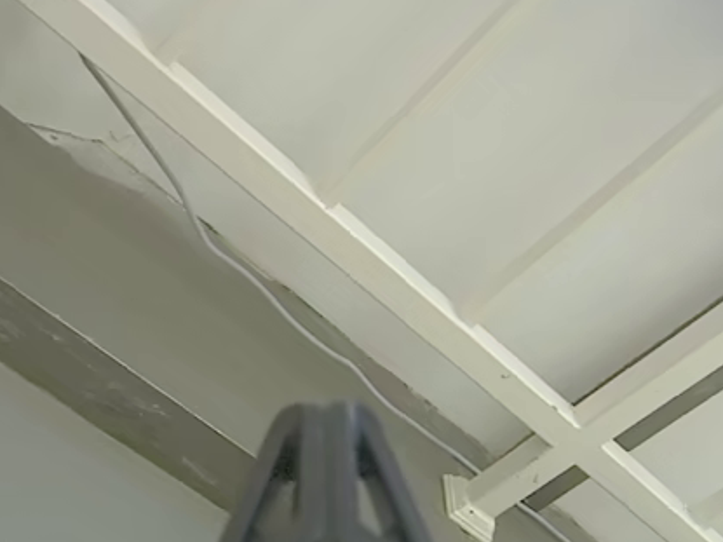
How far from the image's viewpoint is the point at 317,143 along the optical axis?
1038 mm

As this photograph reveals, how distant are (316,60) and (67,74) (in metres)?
0.28

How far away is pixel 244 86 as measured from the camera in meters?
1.01

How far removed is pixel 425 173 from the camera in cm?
105.5

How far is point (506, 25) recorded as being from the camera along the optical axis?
2.448ft

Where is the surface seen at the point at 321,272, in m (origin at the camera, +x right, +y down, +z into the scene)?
(-0.052, 0.003, 1.073)

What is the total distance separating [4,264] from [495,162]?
1.929 ft

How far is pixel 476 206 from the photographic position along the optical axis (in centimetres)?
107.4

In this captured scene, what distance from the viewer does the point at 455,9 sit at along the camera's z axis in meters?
0.97

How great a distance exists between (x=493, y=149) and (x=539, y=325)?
9.89 inches

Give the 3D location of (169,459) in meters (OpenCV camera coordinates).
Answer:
(-0.180, 0.176, 0.774)

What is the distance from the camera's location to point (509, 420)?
3.766 feet

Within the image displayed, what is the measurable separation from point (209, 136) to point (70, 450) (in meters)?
0.30

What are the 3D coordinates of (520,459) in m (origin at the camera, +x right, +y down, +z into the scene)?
(0.179, 0.214, 0.962)

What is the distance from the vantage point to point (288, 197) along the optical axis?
0.79m

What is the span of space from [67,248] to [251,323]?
234 mm

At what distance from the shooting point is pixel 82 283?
30.09 inches

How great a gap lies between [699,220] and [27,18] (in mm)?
794
